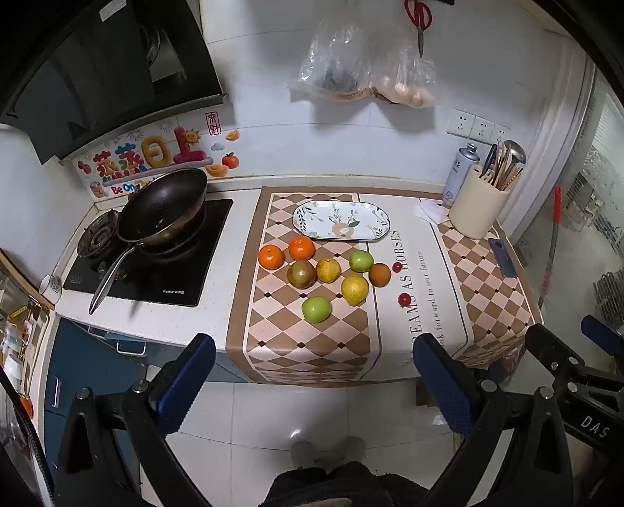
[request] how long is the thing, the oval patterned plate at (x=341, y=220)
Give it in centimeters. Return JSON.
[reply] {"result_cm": 29.1}
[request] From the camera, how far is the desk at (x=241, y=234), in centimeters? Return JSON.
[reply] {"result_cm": 67.9}
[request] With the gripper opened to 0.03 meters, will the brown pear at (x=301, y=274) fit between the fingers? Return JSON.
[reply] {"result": false}
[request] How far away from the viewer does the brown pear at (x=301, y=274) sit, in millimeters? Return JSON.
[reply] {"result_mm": 533}
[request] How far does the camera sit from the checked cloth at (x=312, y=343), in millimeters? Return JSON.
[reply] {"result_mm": 487}
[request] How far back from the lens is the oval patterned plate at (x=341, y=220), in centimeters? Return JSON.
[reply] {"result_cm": 69.8}
